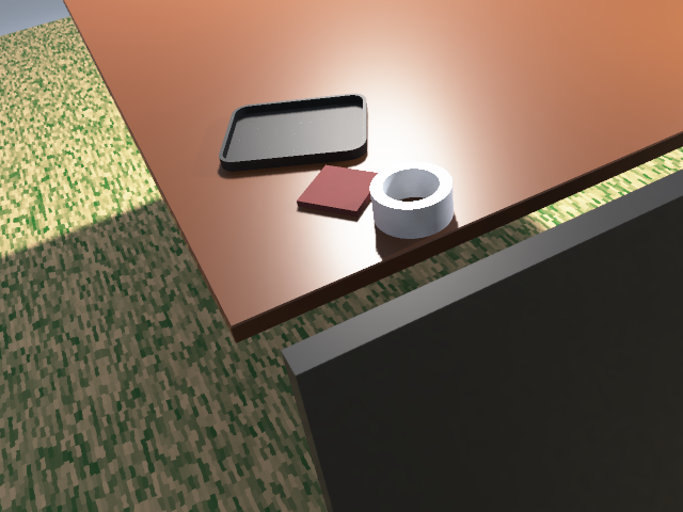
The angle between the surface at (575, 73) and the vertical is 90°.
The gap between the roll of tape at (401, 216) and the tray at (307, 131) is 0.12 m.
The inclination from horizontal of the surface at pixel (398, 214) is 89°.
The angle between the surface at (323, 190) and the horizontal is 0°.
